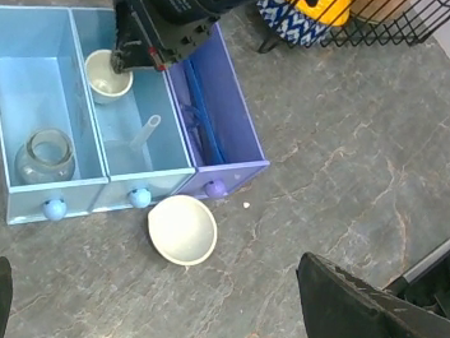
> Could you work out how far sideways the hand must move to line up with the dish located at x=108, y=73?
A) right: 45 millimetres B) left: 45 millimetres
B
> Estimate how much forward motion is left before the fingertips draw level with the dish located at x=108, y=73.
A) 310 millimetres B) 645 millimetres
A
